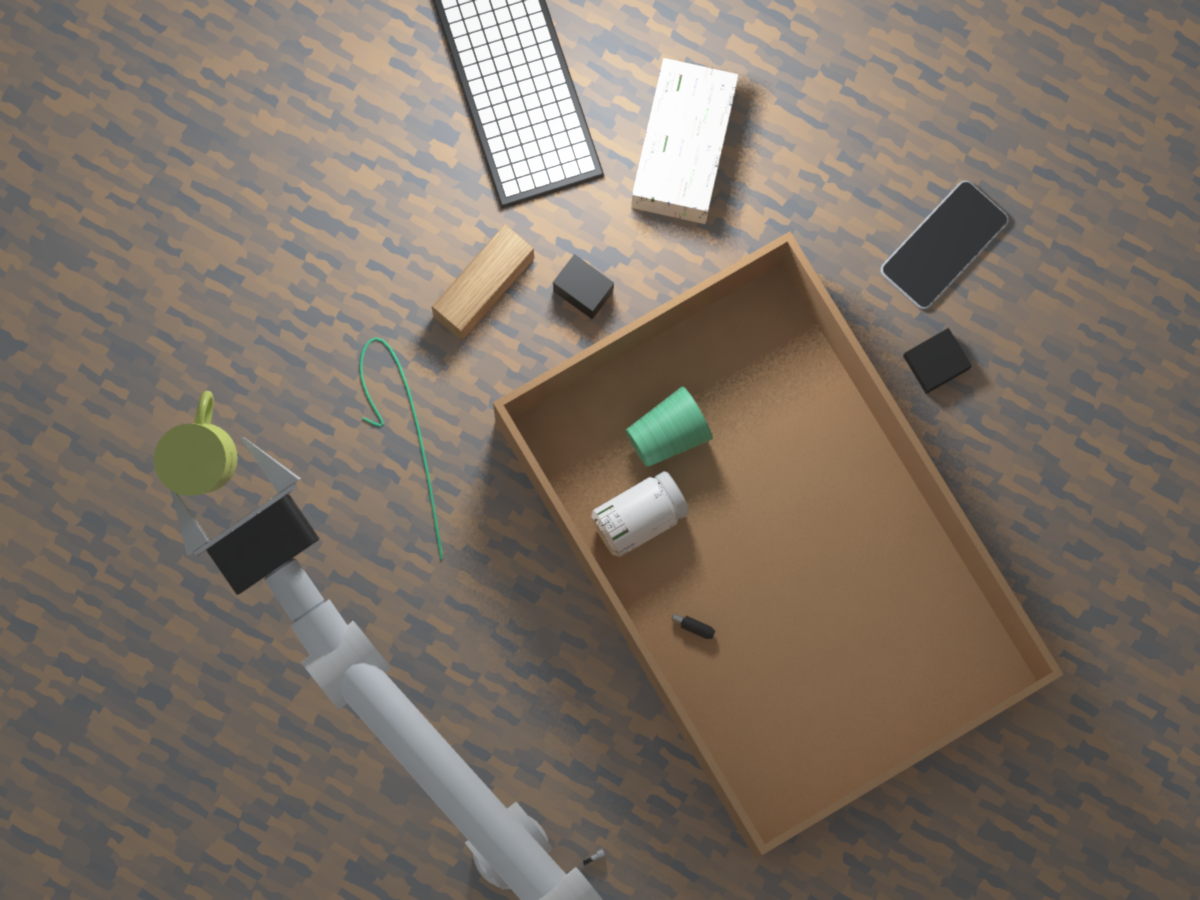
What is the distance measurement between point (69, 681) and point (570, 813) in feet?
1.989

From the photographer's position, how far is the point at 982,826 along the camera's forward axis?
3519 millimetres

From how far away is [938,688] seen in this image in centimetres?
354.3

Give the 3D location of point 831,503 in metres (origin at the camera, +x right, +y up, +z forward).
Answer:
(0.274, -0.063, 3.579)

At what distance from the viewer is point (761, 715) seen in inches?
139.17

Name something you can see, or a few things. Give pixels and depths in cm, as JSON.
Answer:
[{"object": "block", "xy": [583, 286], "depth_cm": 357.4}, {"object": "plug", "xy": [694, 626], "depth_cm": 353.6}]

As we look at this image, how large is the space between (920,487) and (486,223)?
1.996ft

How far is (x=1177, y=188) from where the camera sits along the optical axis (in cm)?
365.3

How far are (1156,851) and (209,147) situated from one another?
1.401 metres

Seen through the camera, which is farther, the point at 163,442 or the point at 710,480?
the point at 710,480

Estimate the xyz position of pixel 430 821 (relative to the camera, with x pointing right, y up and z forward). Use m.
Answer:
(-0.197, -0.432, 3.512)

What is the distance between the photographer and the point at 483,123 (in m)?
3.641

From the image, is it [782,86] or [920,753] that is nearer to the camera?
[920,753]

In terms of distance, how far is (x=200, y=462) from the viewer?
10.669 feet

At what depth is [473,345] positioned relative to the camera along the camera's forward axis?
361.0cm

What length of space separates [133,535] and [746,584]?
72.5cm

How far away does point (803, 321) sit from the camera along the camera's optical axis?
11.866 ft
